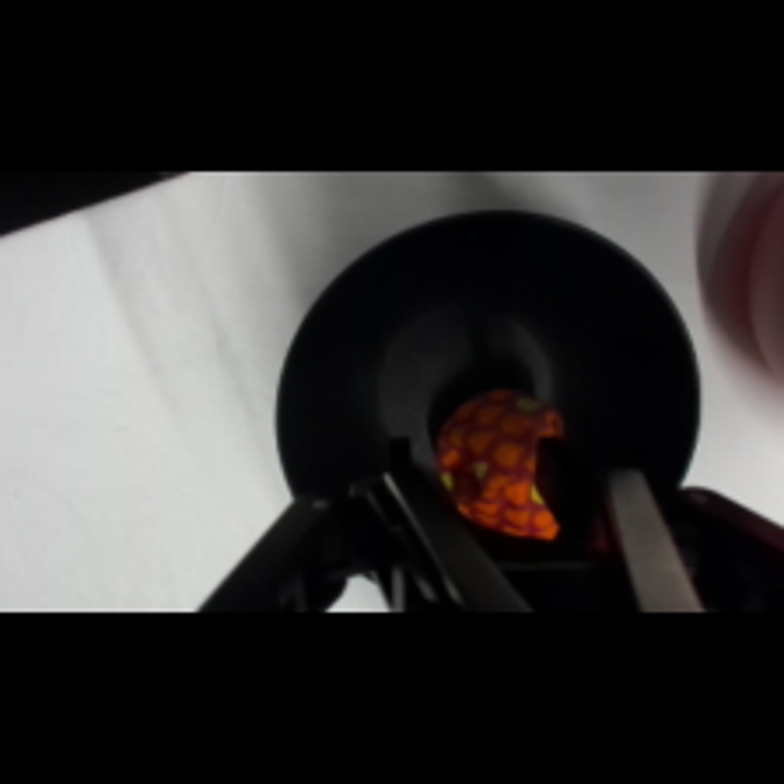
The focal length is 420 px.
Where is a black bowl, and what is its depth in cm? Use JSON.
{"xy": [442, 313], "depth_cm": 22.3}
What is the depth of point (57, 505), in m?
0.257
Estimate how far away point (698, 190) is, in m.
0.208
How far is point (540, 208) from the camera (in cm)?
21.3
